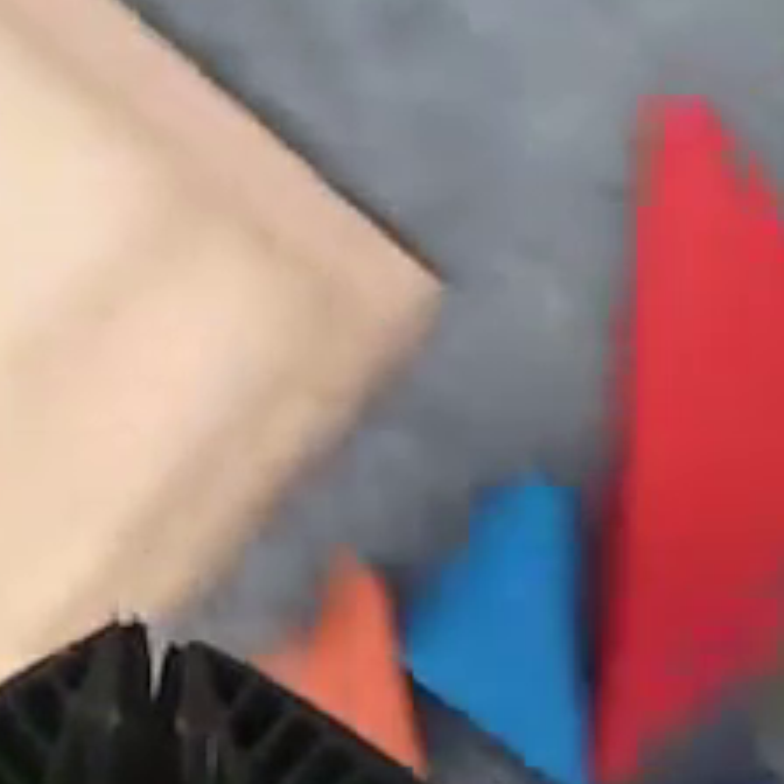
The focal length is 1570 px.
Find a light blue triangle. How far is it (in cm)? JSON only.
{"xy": [491, 642], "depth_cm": 21.1}
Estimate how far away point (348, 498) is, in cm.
21.5
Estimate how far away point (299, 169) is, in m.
0.202
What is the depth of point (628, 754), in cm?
21.6
